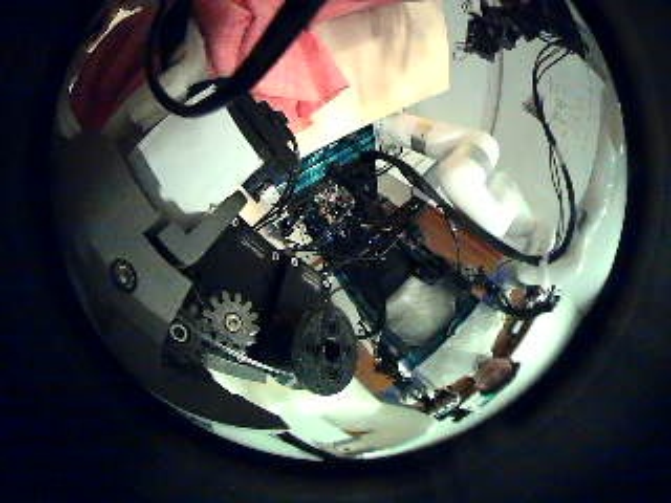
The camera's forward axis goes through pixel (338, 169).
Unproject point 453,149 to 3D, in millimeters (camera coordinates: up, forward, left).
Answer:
(43, 294, -251)

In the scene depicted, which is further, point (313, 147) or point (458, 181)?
point (313, 147)

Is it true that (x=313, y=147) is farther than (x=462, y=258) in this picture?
No

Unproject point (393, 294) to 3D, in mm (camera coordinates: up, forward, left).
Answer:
(-526, 536, -233)

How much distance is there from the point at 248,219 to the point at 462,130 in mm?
466

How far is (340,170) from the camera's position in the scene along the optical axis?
455 millimetres

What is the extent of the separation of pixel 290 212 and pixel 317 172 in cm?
14.0

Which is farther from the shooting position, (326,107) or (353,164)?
(353,164)

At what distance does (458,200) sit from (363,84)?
1.032 ft

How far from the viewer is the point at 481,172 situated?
0.216 meters

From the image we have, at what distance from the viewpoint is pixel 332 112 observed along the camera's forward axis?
0.326 metres

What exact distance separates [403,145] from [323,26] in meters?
0.348

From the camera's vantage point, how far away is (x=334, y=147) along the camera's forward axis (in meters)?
0.430

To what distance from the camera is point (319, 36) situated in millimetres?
239

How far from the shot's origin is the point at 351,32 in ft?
0.856

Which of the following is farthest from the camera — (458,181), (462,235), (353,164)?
(462,235)

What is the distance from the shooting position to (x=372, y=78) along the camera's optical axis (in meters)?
0.338

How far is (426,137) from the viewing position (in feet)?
1.127

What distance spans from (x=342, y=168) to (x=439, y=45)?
561 mm

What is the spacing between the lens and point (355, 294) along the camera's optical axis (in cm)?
54.4

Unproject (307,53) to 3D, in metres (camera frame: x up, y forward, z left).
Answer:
(0.194, 0.224, 0.051)

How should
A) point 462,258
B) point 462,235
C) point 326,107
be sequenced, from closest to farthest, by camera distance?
point 326,107 → point 462,258 → point 462,235

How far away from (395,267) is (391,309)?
186 millimetres
